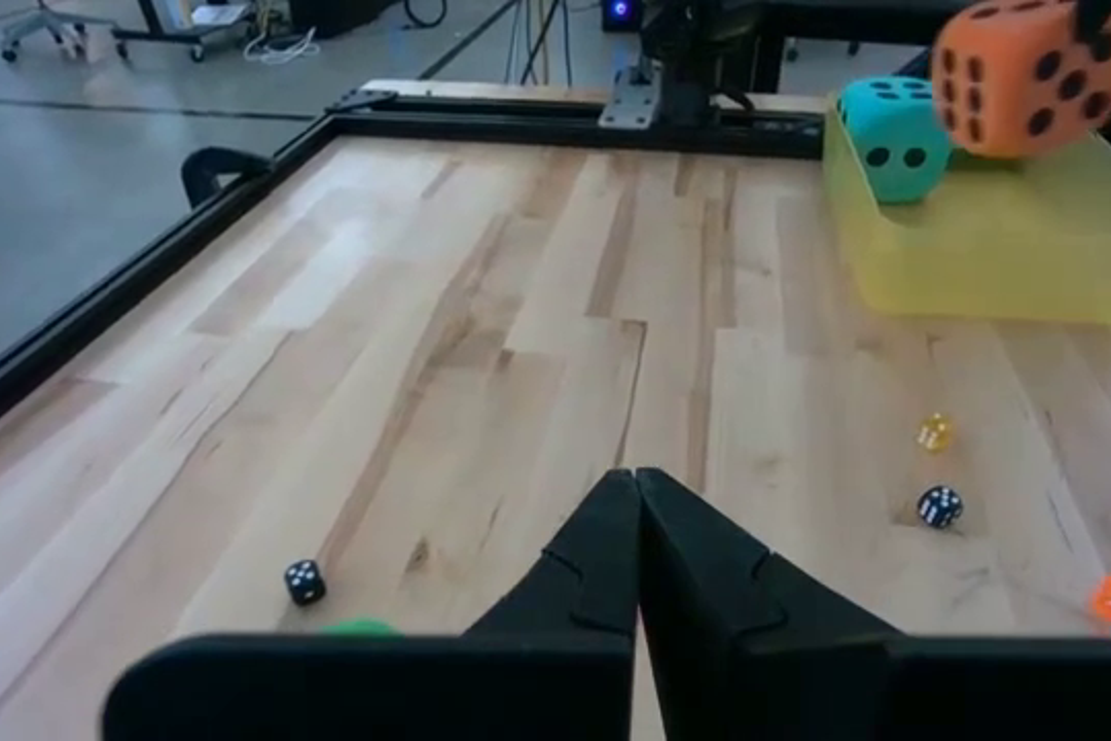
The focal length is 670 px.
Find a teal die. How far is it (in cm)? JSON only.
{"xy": [896, 140], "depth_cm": 51.4}
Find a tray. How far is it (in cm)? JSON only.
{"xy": [1000, 235], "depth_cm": 39.2}
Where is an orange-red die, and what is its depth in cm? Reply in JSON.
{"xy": [1035, 75], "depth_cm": 38.4}
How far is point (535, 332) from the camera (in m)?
0.436
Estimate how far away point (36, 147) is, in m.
3.092
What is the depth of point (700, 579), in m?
0.070
